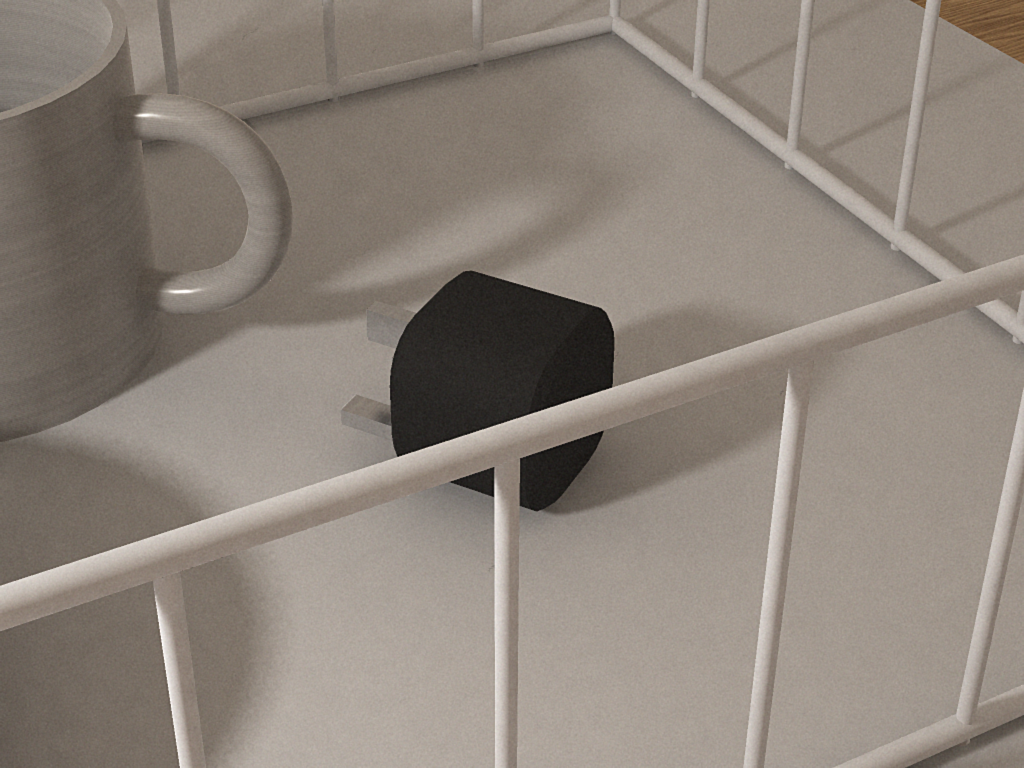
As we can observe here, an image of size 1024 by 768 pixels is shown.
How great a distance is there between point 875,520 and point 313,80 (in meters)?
0.24

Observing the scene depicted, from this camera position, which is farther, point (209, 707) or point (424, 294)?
point (424, 294)

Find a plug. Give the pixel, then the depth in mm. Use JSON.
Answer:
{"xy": [488, 373], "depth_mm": 379}

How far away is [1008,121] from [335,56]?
19.5 centimetres

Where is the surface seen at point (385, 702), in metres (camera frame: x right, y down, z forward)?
(-0.024, 0.060, 0.355)

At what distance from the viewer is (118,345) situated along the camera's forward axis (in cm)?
42.8

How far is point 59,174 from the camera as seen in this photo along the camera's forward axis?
0.39 metres

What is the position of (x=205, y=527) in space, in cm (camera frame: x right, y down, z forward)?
(-3.8, 1.8, 23.0)

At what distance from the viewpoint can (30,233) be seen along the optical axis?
0.39 meters

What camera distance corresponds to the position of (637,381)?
0.26 meters

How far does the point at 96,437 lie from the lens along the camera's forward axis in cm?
42.0

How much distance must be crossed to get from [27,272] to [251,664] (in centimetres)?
10.1

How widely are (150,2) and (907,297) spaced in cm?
38.9

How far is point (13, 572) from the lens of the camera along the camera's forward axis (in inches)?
15.09

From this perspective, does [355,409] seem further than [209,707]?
Yes

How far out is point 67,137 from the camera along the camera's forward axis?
390 millimetres

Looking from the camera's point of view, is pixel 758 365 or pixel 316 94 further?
pixel 316 94

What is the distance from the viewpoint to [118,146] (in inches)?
16.07
